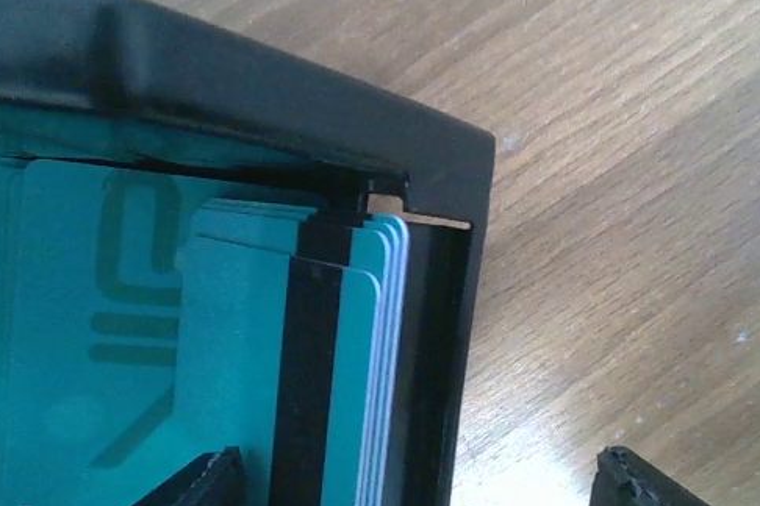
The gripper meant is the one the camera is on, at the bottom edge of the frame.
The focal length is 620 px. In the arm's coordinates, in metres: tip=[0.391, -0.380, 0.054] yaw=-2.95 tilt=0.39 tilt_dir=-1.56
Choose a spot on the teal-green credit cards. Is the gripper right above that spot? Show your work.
Teal-green credit cards: at (211, 403)
Spot straight below the gripper: (403, 417)
Error right in the image ≈ -0.033 m
Error up in the image ≈ 0.013 m
Image right, in the arm's axes = (cos(yaw), sin(yaw)) = (cos(-2.95), sin(-2.95)) = (-0.982, -0.190)
Image up, in the arm's axes = (-sin(yaw), cos(yaw)) = (0.190, -0.982)
Move = error right · image right + error up · image up = -0.033 · (-0.982, -0.190) + 0.013 · (0.190, -0.982) = (0.035, -0.006) m
Target = tip + move = (0.391, -0.380) + (0.035, -0.006) = (0.426, -0.386) m
Length of the move = √(0.035² + (-0.006)²) = 0.036 m
Lined up (within 0.02 m)? 0.036 ≥ 0.02, so no
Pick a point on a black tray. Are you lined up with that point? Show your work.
Black tray: at (227, 52)
Spot straight below the gripper: (403, 417)
Error right in the image ≈ -0.020 m
Error up in the image ≈ 0.057 m
Image right, in the arm's axes = (cos(yaw), sin(yaw)) = (cos(-2.95), sin(-2.95)) = (-0.982, -0.190)
Image up, in the arm's axes = (-sin(yaw), cos(yaw)) = (0.190, -0.982)
Move = error right · image right + error up · image up = -0.020 · (-0.982, -0.190) + 0.057 · (0.190, -0.982) = (0.030, -0.052) m
Target = tip + move = (0.391, -0.380) + (0.030, -0.052) = (0.421, -0.432) m
Length of the move = √(0.030² + (-0.052)²) = 0.060 m
Lined up (within 0.02 m)? 0.060 ≥ 0.02, so no
